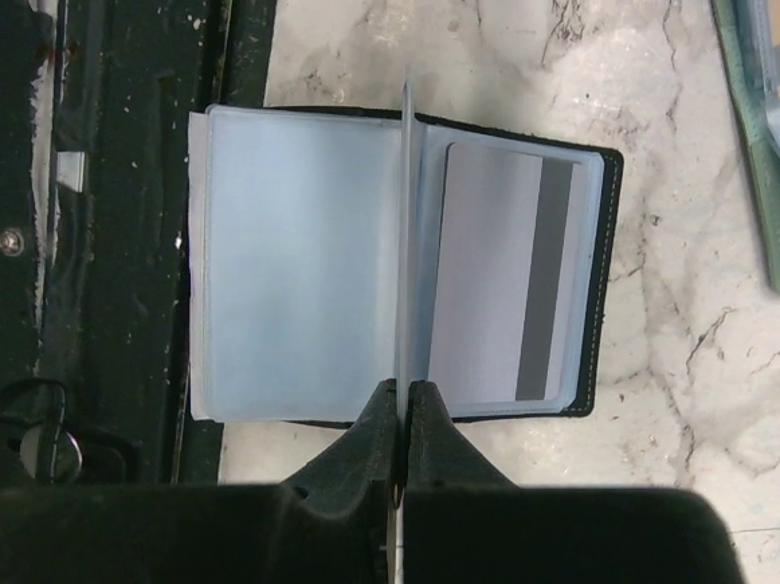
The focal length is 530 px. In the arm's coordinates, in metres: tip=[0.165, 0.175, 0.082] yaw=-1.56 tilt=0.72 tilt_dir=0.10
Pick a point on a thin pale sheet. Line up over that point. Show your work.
Thin pale sheet: pixel (404, 228)
Going straight down, the gripper lands at: (423, 371)
Error right in the image ≈ -0.004 m
Error up in the image ≈ 0.047 m
Image right, in the arm's axes = (cos(yaw), sin(yaw)) = (cos(-1.56), sin(-1.56)) = (0.011, -1.000)
Image up, in the arm's axes = (-sin(yaw), cos(yaw)) = (1.000, 0.011)
Move = error right × image right + error up × image up = -0.004 × (0.011, -1.000) + 0.047 × (1.000, 0.011) = (0.047, 0.005) m
Target = tip + move = (0.165, 0.175) + (0.047, 0.005) = (0.212, 0.180) m
Distance to move = √(0.047² + 0.005²) = 0.047 m
Lined up already (within 0.02 m)? 0.047 ≥ 0.02, so no
